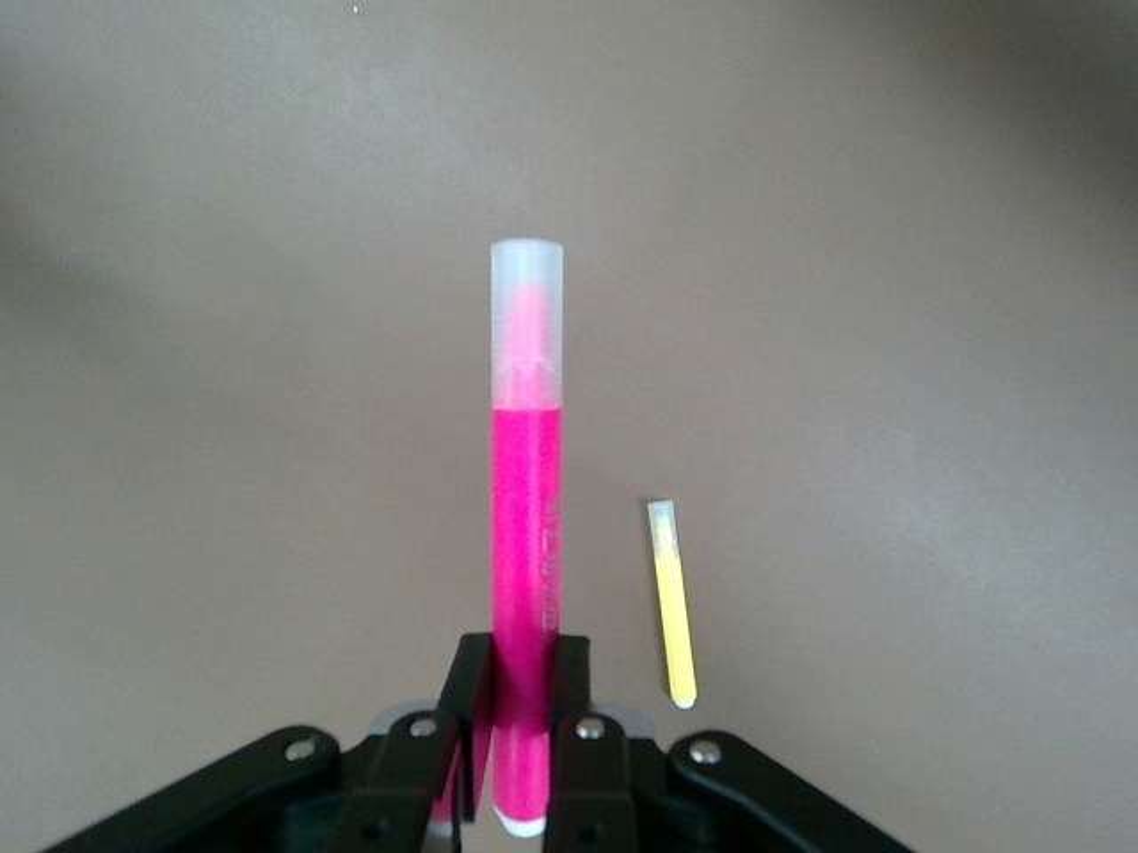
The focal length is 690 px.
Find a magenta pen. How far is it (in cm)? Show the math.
Position in the image: (527, 496)
Edges: (492, 537), (561, 537)
Apparent span = 561 - 492 = 69 px
True span ≈ 1.4 cm
Distance = focal length · true span / apparent span = 690 · 1.4 / 69 = 14.0 cm
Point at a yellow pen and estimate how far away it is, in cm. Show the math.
Position in the image: (673, 603)
Edges: (660, 502), (685, 708)
Apparent span = √((685 - 660)² + (708 - 502)²) = 208 px
True span ≈ 13.5 cm
Distance = focal length · true span / apparent span = 690 · 13.5 / 208 = 44.8 cm
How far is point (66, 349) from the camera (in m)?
0.416
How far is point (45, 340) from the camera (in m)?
0.416
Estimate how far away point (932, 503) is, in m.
0.432
